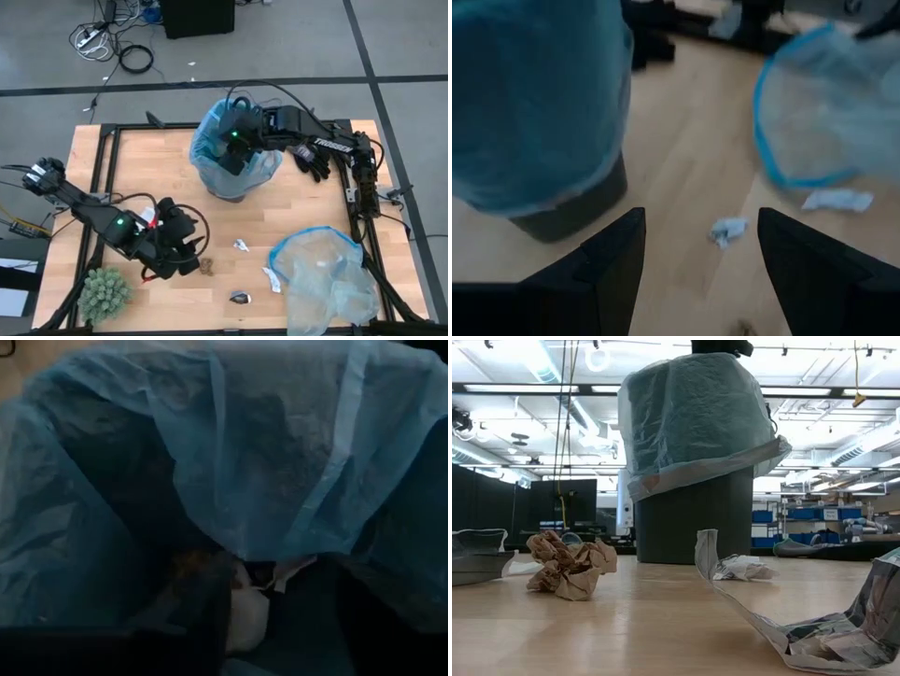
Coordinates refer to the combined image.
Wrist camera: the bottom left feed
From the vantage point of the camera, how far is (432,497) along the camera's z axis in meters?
0.171

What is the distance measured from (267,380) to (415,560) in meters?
0.157

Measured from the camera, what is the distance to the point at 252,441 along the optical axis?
14.7cm

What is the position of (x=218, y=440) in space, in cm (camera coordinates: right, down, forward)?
(-0.2, -3.3, 14.6)

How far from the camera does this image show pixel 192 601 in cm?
6.6

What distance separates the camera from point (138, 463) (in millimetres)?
157

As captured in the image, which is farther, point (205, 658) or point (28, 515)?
point (28, 515)

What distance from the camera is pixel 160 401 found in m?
0.130

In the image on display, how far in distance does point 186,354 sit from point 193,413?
24 millimetres

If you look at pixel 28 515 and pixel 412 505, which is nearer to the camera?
pixel 28 515

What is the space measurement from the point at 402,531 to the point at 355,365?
128 mm

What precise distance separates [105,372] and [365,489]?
14.0 centimetres

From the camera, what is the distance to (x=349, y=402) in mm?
132

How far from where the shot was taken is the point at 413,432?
0.474ft

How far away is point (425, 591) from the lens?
182 millimetres

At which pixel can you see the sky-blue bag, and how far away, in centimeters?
(136, 480), 16.6 centimeters

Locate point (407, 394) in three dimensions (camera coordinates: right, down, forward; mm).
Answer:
(92, -57, 140)

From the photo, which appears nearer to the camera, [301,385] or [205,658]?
[205,658]
